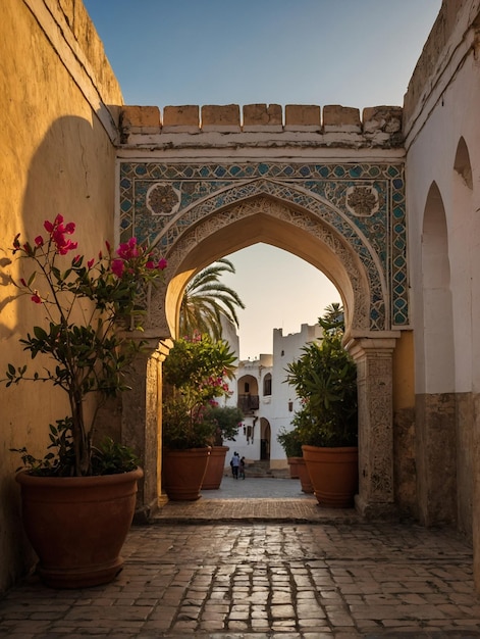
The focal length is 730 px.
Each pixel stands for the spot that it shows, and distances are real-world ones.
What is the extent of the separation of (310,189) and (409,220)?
3.83 feet

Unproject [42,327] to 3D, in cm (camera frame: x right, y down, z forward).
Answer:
(-154, 6, 564)

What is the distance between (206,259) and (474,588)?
568 centimetres

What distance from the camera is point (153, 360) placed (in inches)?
324

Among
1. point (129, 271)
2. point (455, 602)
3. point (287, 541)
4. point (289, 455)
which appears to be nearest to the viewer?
point (455, 602)

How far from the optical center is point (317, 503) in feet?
29.1

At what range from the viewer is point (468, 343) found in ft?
21.2

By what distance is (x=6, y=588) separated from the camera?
4.78m

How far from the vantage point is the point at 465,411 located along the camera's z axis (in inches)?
271

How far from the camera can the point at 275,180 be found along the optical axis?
830cm

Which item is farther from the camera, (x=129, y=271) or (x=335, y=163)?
(x=335, y=163)

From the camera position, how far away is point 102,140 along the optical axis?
772cm

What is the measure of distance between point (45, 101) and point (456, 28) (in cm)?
346

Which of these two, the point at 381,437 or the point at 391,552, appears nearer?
the point at 391,552

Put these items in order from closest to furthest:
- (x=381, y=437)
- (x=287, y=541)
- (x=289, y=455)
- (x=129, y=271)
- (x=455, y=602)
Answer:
(x=455, y=602) → (x=129, y=271) → (x=287, y=541) → (x=381, y=437) → (x=289, y=455)

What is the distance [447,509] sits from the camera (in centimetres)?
720

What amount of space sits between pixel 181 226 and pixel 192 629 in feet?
16.3

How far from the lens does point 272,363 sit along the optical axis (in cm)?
4200

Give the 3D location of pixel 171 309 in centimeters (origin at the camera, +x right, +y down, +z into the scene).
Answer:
(-83, -12, 886)

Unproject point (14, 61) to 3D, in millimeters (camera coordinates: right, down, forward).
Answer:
(-1589, -1815, 5121)

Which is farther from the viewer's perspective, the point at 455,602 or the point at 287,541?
the point at 287,541

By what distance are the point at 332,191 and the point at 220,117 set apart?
61.5 inches

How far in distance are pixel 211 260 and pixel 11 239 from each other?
16.2 ft
